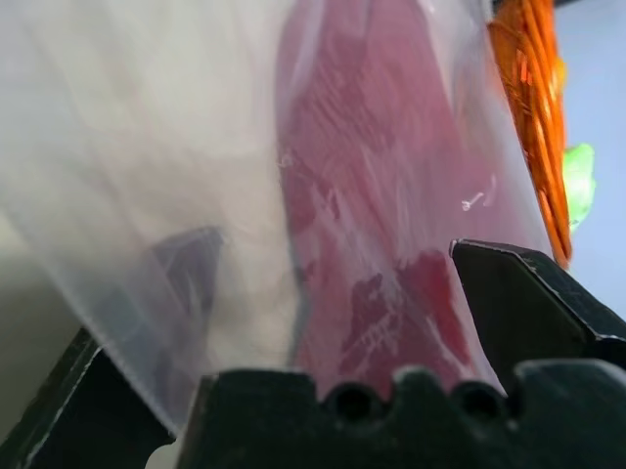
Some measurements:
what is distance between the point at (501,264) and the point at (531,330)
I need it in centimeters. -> roughly 1.5 cm
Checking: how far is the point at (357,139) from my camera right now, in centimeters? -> About 14.0 cm from the camera.
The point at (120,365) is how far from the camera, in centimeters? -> Around 6.7 cm.
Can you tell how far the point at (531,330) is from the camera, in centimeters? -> Looks like 7.2 cm.
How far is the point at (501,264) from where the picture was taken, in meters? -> Roughly 0.081 m.
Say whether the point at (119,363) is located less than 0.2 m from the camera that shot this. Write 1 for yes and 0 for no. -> 1
